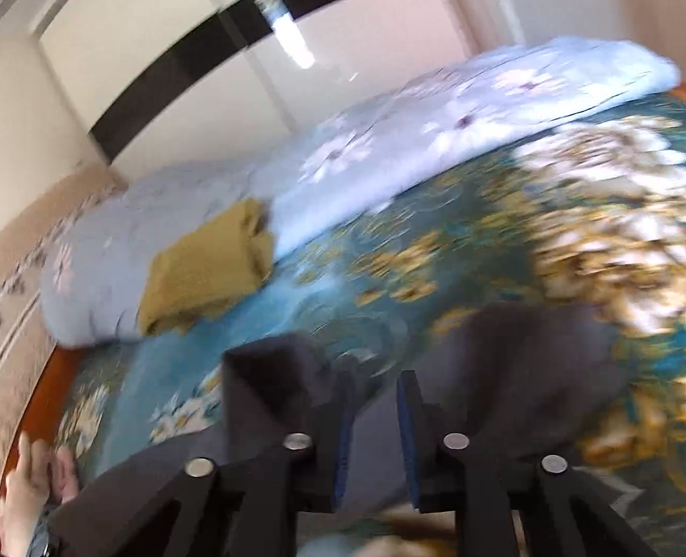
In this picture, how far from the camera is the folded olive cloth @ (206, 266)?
Roughly 0.493 m

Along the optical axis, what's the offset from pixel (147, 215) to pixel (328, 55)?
Roughly 0.512 m

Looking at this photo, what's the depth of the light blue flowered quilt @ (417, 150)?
Roughly 0.484 m

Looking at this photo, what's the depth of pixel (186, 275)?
Roughly 0.480 m

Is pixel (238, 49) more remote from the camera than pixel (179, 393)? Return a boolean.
True

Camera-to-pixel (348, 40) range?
Roughly 1.283 m

